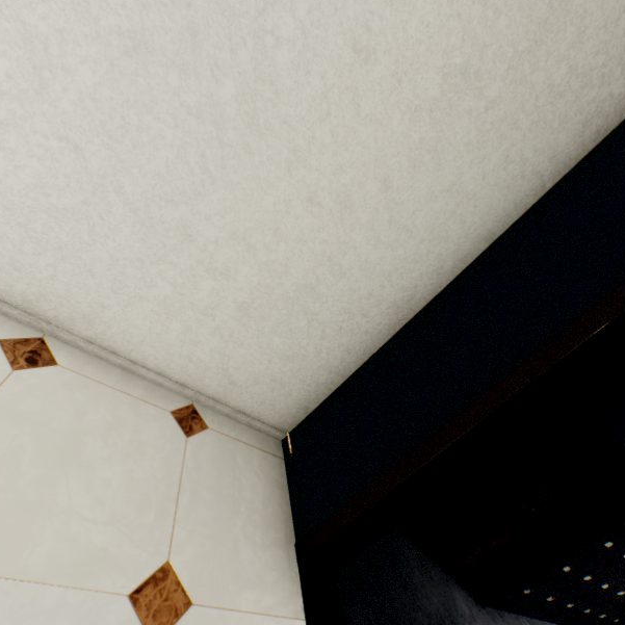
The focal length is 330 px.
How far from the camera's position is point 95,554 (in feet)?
3.38

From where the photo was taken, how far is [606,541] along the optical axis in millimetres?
2178

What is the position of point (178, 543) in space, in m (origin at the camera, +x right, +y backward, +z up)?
(-0.50, -1.23, -0.85)

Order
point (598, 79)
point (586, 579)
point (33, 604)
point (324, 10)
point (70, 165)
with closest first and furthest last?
1. point (33, 604)
2. point (324, 10)
3. point (70, 165)
4. point (598, 79)
5. point (586, 579)

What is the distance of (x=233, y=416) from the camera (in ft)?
6.36

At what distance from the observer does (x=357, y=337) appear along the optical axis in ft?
6.04

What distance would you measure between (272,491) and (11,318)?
57.4 inches

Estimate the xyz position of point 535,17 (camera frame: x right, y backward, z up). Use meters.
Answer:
(0.83, -1.25, 1.10)

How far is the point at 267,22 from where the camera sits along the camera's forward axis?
1100 millimetres

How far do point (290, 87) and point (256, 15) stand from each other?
9.0 inches

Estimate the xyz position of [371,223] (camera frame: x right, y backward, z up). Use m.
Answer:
(0.27, -1.53, 0.41)

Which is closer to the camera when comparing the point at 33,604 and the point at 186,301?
the point at 33,604

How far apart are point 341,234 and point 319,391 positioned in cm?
95

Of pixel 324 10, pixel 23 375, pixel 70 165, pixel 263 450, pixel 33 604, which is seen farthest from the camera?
pixel 263 450

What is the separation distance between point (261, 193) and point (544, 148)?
1286mm

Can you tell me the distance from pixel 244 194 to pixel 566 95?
1.41 meters

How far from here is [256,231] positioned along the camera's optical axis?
1.44 metres

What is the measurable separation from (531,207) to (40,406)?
230 centimetres

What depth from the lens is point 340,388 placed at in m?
1.98

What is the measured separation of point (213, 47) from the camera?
110 cm

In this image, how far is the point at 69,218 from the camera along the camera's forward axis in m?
1.27

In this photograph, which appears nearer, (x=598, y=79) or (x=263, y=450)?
(x=598, y=79)

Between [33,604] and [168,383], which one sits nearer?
[33,604]
